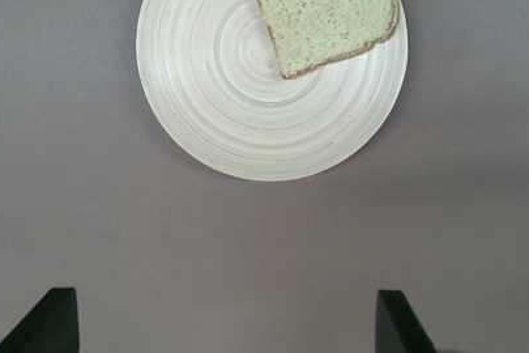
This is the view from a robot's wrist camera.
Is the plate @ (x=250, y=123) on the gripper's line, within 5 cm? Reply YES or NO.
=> YES
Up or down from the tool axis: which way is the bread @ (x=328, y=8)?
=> Up
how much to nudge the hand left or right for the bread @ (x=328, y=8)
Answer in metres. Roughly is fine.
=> Right by 0.09 m
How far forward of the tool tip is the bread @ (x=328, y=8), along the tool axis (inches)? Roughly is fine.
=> 16 in
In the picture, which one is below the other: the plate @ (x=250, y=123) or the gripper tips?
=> The gripper tips
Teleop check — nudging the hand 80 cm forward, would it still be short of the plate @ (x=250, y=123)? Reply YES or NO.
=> NO
